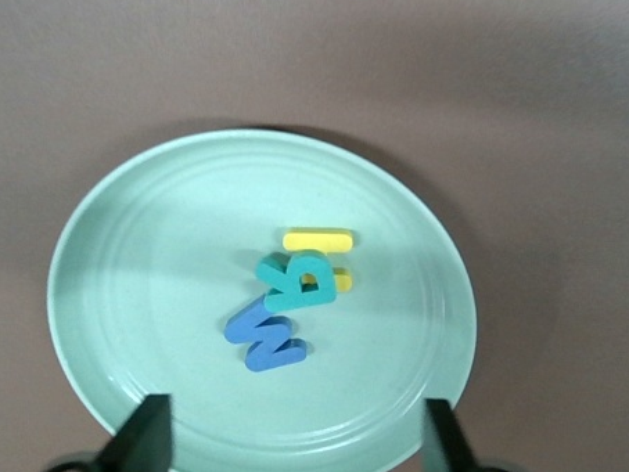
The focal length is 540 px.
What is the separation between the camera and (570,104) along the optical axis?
227mm

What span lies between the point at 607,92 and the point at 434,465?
0.175 metres

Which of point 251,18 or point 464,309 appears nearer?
point 251,18

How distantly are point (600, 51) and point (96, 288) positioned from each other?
0.250 metres

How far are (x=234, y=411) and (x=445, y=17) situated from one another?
22.2cm

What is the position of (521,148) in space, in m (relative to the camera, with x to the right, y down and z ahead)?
(0.092, -0.039, 0.235)

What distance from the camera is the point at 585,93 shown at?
224 millimetres

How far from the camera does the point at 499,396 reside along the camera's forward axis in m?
0.288

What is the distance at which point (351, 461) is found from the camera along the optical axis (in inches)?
11.23

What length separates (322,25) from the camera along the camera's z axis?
22.1 cm

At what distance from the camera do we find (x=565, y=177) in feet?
0.785

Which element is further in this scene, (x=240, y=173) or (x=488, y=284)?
(x=488, y=284)

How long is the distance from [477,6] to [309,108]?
81mm

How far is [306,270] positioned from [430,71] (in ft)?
0.336

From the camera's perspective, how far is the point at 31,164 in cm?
25.3

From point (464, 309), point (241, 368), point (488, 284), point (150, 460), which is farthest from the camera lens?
point (241, 368)

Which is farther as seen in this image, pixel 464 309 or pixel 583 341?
pixel 583 341

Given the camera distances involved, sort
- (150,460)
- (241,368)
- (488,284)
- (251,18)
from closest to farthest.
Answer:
1. (150,460)
2. (251,18)
3. (488,284)
4. (241,368)

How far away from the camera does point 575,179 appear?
0.785 feet

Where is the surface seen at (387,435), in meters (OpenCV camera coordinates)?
(0.038, 0.104, 0.279)

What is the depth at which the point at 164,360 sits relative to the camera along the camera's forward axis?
284 millimetres

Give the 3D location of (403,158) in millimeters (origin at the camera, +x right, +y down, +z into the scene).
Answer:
(40, -35, 241)

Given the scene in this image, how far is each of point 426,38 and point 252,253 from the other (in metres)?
0.124
